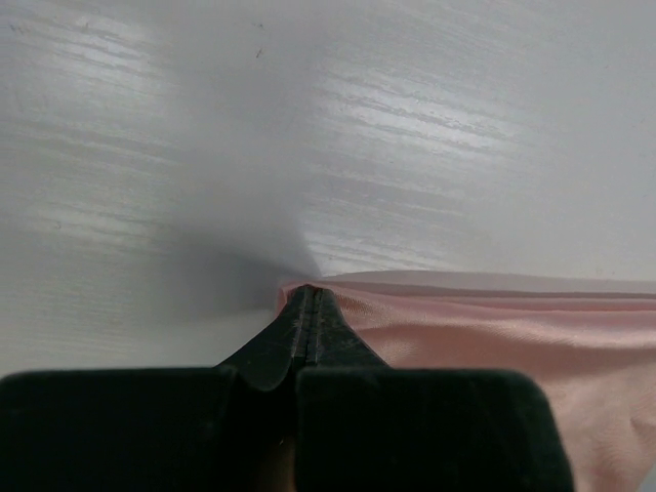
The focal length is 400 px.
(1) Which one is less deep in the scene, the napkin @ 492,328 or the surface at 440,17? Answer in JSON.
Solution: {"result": "surface at 440,17"}
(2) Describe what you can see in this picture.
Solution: A dark gripper is at the corner of a piece of pink cloth lying on a shiny whitish surface with streaky reflections.
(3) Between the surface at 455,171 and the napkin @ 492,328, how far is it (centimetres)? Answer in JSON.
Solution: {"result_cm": 7.5}
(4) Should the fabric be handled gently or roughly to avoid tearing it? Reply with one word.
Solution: Gently
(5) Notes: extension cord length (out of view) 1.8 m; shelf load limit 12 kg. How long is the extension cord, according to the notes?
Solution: 1.8 m
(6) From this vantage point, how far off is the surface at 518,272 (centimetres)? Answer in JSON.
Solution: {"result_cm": 17.0}
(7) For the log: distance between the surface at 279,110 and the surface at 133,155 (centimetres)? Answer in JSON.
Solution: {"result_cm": 4.5}
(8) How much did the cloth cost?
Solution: I can't tell its price from the photo.
